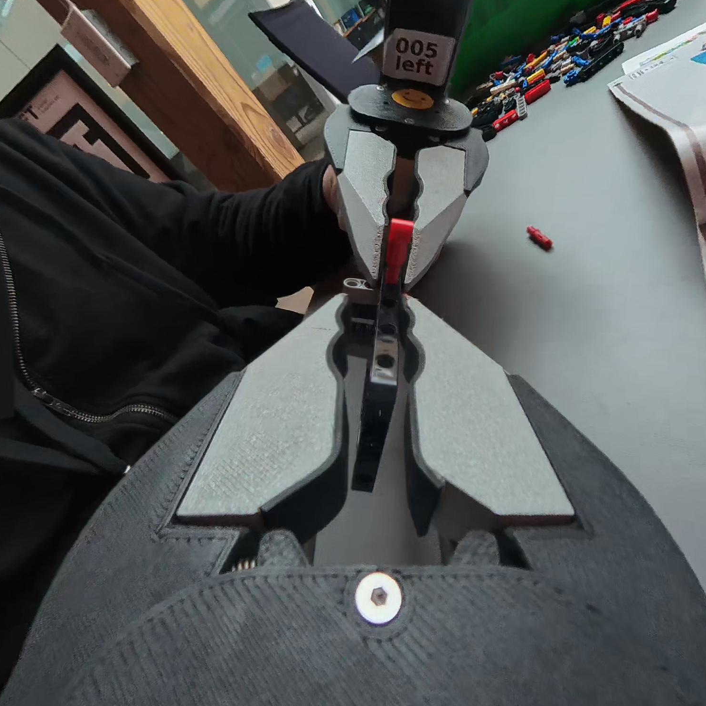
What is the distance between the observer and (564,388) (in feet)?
0.525

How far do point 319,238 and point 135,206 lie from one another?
0.191 meters

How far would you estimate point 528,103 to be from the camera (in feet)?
1.134

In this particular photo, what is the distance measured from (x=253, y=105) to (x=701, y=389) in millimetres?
1119

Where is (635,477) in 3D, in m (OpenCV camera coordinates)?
(0.097, 0.042, 0.126)

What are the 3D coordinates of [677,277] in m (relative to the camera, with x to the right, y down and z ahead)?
(0.143, -0.033, 0.156)

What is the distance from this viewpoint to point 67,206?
13.55 inches

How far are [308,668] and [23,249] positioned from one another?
15.17 inches

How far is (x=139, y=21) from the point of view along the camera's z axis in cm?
76.0

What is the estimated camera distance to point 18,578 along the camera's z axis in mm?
255

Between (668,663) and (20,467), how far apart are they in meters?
0.335

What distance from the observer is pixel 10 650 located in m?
0.250

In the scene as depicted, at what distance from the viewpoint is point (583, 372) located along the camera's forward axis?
159 mm

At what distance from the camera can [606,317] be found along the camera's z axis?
16.7 centimetres

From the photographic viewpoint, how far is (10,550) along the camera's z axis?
0.834ft

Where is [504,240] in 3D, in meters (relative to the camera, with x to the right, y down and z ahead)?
(0.103, -0.076, 0.246)

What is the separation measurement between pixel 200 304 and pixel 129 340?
2.89 inches

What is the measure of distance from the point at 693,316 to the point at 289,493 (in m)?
0.169
